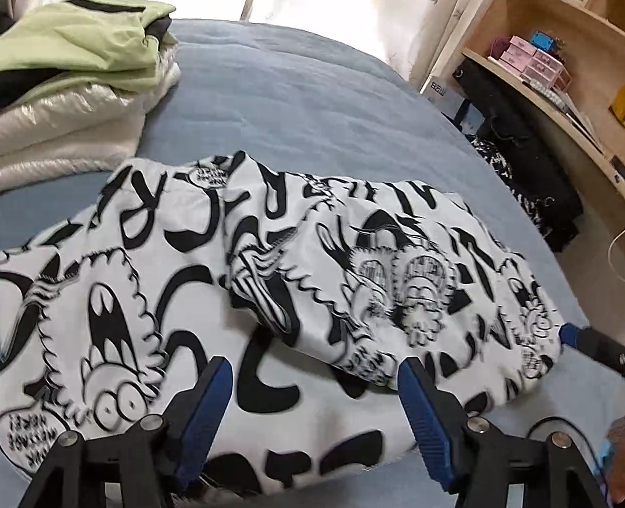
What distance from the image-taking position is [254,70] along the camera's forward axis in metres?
0.54

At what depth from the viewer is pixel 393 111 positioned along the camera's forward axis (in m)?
0.64

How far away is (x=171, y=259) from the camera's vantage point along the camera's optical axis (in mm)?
212

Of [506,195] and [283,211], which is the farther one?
[506,195]

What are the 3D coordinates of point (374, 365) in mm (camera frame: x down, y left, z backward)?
(69, -39, -180)

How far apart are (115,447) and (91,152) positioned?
309mm

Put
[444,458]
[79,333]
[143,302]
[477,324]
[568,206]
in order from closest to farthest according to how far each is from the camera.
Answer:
[444,458] → [79,333] → [143,302] → [477,324] → [568,206]

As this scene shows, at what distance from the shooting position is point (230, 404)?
0.533 feet

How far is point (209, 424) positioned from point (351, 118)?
0.55 meters

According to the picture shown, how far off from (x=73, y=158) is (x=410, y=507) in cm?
42.8

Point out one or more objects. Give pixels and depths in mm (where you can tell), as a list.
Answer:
- blue bed (288, 96): 497 mm
- wooden shelf (613, 61)

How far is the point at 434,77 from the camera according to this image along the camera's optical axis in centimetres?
117.9

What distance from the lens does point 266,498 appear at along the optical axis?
0.428 feet

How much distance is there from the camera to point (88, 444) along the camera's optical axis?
55 millimetres

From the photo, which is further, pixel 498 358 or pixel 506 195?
pixel 506 195

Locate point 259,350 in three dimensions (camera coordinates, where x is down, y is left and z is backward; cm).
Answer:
(6.2, 3.4, -19.0)

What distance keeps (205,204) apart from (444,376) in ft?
0.78

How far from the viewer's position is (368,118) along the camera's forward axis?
556 mm
